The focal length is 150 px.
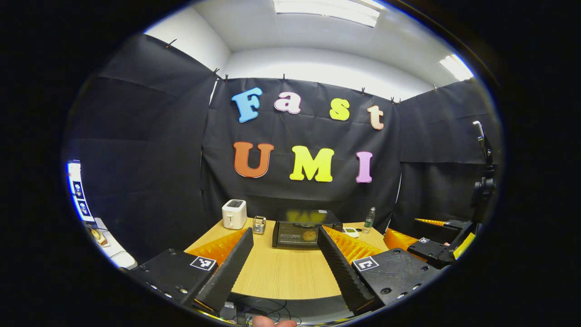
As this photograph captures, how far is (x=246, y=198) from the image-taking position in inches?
39.47

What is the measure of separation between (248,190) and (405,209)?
4.140ft

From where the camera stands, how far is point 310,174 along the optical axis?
3.444 ft

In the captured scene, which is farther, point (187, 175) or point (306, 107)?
point (306, 107)

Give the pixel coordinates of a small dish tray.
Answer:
(351, 231)

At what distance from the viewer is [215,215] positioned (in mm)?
975

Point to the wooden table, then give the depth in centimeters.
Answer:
[276, 272], 41.8 centimeters

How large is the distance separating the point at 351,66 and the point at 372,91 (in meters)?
0.399

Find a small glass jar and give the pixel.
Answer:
(258, 225)

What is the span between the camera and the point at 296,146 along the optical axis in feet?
3.471

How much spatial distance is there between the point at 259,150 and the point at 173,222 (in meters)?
0.862

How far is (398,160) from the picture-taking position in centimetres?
99.5

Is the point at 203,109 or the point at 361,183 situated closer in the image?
the point at 203,109

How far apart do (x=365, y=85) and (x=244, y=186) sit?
152.7 cm

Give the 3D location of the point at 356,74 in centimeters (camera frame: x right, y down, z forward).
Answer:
(69.2, -108.0, 107.6)

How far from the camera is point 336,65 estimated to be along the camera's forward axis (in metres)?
1.081

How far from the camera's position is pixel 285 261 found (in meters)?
0.496

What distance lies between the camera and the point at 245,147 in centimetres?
102.0

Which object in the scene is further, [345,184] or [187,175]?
[345,184]

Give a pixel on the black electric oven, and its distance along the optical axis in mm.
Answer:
[297,228], 590 mm

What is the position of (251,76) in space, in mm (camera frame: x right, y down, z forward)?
(-352, -964, 1064)
